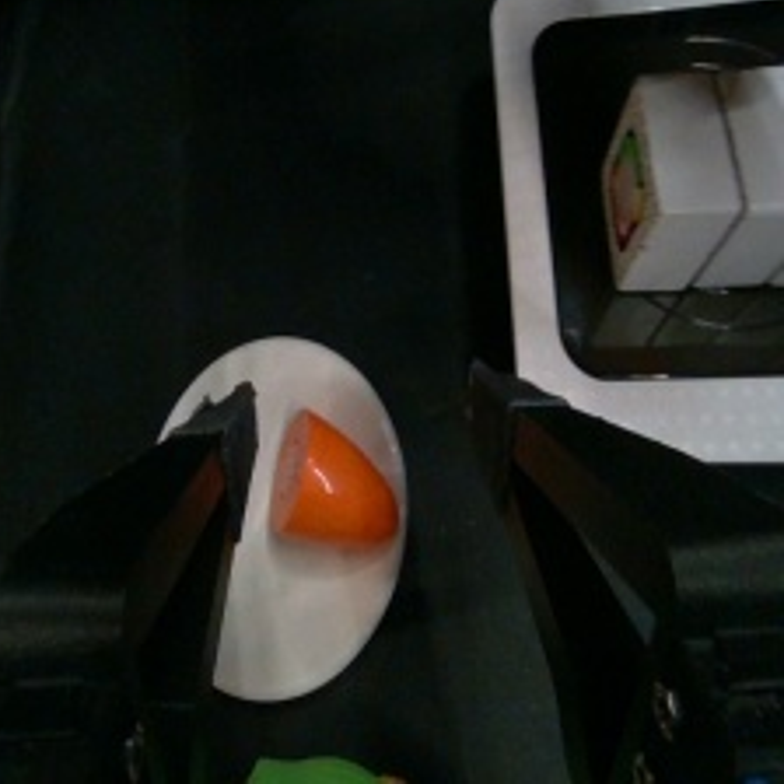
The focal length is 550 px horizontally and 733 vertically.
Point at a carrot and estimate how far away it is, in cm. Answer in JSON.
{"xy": [323, 488], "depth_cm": 18.6}
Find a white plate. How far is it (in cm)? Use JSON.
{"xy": [295, 614], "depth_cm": 19.2}
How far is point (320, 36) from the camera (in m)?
0.274
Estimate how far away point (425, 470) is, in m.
0.204
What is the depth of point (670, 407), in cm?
16.9
